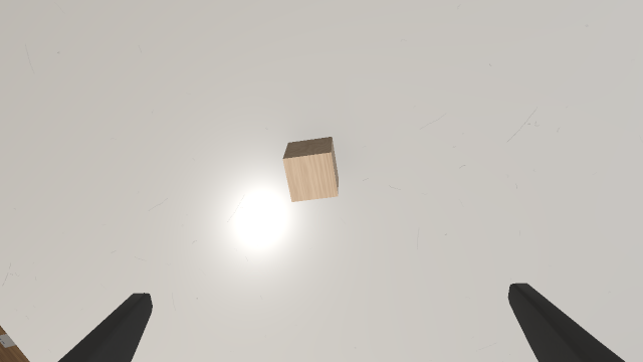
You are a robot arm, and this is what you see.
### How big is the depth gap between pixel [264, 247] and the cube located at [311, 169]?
2.0in

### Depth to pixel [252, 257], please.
10.9in

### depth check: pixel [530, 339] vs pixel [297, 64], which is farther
Pixel [297, 64]

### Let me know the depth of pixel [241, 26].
8.6in

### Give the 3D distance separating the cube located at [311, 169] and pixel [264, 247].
3.0in

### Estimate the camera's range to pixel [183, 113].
9.4in

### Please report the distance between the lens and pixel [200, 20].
8.6in

